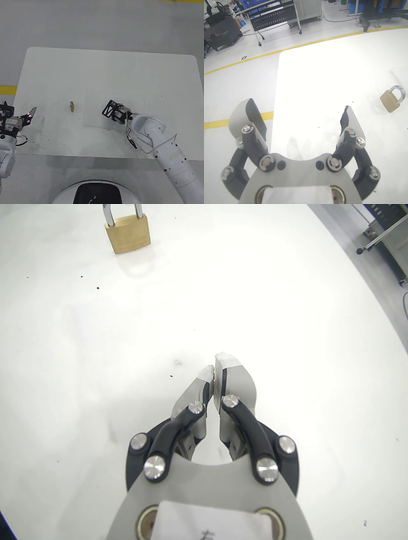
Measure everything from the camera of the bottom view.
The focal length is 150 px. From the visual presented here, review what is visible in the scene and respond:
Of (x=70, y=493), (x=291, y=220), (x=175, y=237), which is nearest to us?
(x=70, y=493)

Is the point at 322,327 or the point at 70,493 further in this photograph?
the point at 322,327

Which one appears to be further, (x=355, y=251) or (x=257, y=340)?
(x=355, y=251)

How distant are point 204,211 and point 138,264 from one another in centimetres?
13.1

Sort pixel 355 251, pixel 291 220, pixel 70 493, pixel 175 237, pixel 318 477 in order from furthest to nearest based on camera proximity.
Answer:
pixel 355 251, pixel 291 220, pixel 175 237, pixel 318 477, pixel 70 493

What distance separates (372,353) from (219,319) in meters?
0.234

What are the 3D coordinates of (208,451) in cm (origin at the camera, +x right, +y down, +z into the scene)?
(0.2, 8.1, 13.7)

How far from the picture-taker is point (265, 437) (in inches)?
2.68

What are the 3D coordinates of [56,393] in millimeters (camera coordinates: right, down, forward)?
(-130, 26, 124)

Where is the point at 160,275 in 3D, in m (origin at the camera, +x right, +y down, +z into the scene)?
(-0.051, -0.098, 0.168)

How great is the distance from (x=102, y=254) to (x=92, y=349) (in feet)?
0.367

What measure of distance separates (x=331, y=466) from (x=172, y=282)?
272mm

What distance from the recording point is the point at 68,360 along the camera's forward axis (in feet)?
0.432

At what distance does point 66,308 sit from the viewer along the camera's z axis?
0.142m

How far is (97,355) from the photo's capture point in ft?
0.450

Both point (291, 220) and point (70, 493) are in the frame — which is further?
point (291, 220)

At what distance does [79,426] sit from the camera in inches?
4.78

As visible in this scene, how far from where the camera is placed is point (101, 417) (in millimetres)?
126

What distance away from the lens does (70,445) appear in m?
0.117

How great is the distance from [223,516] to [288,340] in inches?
7.22

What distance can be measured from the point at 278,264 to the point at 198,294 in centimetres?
12.8

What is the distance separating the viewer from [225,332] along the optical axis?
16.7 cm

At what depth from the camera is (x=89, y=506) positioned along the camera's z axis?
0.359ft
